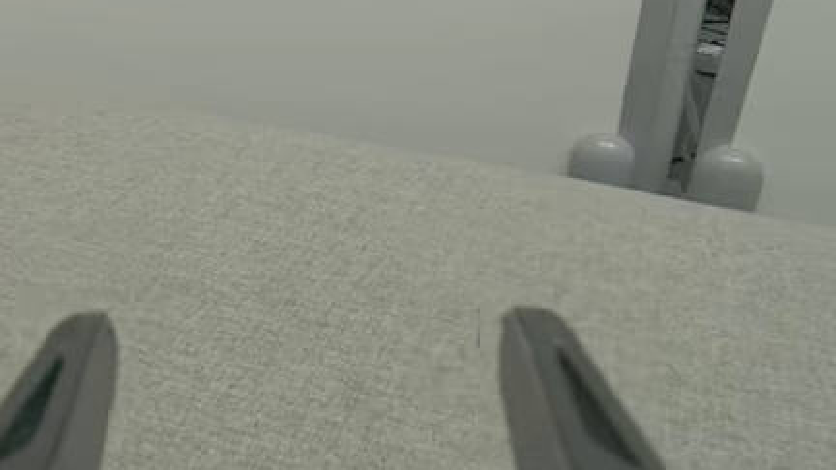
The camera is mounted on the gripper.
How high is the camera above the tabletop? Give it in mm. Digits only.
149
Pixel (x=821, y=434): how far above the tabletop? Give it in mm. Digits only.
0
